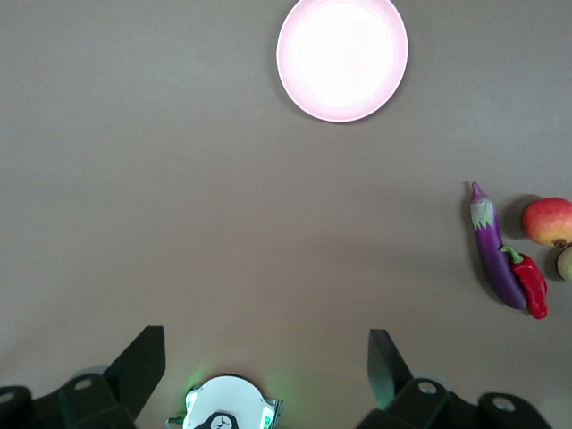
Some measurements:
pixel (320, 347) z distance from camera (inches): 26.8
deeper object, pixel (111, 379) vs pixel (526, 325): pixel (526, 325)
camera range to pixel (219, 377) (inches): 27.5
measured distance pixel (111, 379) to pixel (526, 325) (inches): 29.6
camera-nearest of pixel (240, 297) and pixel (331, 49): pixel (331, 49)
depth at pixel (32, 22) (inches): 22.1
